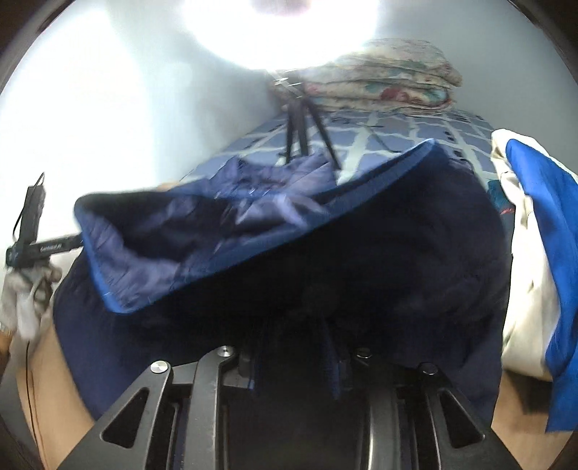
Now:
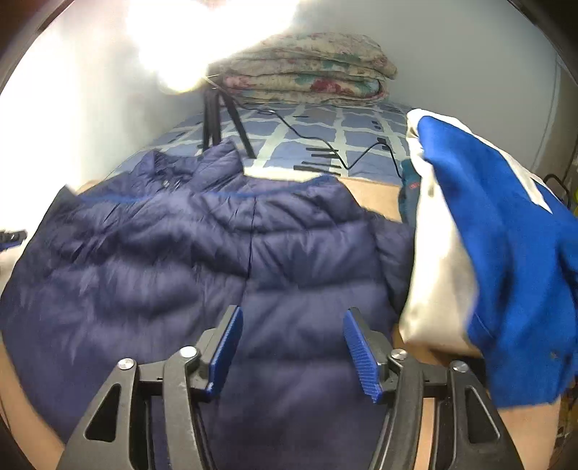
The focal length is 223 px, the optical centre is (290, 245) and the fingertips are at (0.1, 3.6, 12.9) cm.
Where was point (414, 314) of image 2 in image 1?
[507, 340]
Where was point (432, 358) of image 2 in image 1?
[507, 379]
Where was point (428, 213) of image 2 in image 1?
[522, 243]
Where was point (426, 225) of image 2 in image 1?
[520, 254]
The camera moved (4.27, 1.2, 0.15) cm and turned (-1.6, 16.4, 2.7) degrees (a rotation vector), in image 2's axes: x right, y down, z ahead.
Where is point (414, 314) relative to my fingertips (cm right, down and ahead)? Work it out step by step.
Same point in image 1: (507, 340)
Lens distortion: too large to triangulate
Depth by eye: about 13.5 cm
Right of the camera: about 8.8 cm
Down from the camera: about 4.9 cm
From the fingertips = (right, down, depth) - fingertips = (8.8, 4.9, 13.5) - (0.1, 3.6, 12.9) = (8.7, 1.3, 0.6) cm
Is that point where the fingertips would close? no
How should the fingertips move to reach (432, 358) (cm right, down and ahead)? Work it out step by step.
Same point in image 1: (507, 379)
Lens distortion: too large to triangulate
Depth by eye: about 14.3 cm
Right of the camera: about 12.0 cm
Down from the camera: about 9.5 cm
From the fingertips = (right, down, depth) - fingertips = (12.0, 9.5, 14.3) - (0.1, 3.6, 12.9) = (11.9, 5.9, 1.4) cm
Is that point where the fingertips would close? no
